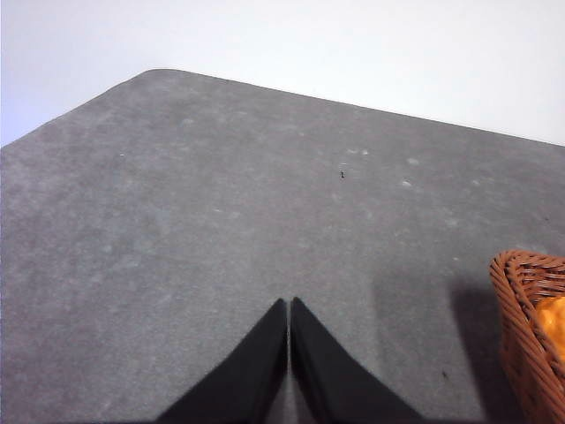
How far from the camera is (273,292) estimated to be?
11.88 inches

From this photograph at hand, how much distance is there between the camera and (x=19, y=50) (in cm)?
73.9

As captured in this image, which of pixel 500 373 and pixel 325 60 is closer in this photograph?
pixel 500 373

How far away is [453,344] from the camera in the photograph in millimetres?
287

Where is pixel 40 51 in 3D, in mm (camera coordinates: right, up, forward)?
(-465, 293, 736)

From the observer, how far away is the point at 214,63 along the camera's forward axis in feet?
2.353

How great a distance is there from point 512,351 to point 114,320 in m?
0.249

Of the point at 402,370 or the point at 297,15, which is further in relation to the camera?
the point at 297,15

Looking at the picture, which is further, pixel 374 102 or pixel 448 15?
pixel 374 102

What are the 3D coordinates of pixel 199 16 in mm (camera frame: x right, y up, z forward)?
(-159, 328, 678)

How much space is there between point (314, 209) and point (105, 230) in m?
0.194

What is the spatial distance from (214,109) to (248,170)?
0.191 m

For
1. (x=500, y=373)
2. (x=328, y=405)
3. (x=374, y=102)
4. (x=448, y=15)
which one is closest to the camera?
(x=328, y=405)

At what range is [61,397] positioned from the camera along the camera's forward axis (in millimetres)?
211

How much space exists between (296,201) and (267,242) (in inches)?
3.13

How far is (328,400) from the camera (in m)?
0.073

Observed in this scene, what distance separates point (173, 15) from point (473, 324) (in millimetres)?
654

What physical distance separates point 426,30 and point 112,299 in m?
0.622

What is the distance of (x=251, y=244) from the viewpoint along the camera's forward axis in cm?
34.6

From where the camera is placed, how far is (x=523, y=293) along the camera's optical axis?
0.236m

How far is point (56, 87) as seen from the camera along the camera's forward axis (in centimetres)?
77.1

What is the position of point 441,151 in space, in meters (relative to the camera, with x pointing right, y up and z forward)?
(0.223, 0.090, 0.607)

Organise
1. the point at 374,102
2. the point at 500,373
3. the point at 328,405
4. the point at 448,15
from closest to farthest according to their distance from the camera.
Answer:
the point at 328,405 → the point at 500,373 → the point at 448,15 → the point at 374,102
